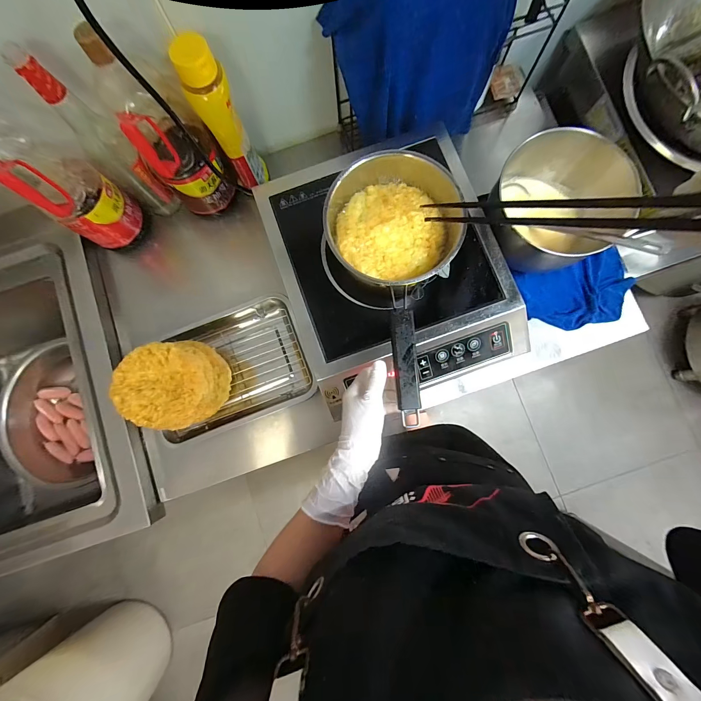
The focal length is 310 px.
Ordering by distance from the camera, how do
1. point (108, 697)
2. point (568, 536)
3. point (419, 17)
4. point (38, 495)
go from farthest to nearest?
point (108, 697) > point (38, 495) > point (419, 17) > point (568, 536)

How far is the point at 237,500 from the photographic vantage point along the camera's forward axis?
1.401 metres

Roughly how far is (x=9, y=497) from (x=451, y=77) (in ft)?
4.559

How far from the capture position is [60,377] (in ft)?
2.914

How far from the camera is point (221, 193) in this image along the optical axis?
584 mm

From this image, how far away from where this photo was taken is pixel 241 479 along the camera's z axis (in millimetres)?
1408

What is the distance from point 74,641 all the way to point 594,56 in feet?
7.107

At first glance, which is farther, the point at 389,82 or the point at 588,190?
the point at 588,190

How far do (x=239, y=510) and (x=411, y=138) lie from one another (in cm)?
152.5

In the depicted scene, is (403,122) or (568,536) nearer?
(568,536)

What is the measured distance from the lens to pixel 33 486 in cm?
84.6

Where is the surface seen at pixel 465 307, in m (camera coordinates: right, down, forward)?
(0.182, -0.068, 0.490)

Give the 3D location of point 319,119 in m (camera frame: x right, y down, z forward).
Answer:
(-0.062, -0.463, 0.618)

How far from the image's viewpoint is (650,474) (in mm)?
1170

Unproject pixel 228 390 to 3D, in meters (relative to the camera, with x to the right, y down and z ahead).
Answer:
(-0.226, 0.075, 0.574)

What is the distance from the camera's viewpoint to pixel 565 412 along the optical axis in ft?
4.197

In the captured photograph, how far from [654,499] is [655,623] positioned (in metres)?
1.427

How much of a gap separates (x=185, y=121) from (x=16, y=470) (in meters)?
0.957

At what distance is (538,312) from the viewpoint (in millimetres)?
588

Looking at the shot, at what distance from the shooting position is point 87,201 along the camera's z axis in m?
0.524

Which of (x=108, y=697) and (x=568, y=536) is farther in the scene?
(x=108, y=697)

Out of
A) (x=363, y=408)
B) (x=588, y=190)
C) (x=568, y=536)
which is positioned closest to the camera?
(x=568, y=536)

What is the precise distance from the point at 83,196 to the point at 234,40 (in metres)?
0.350
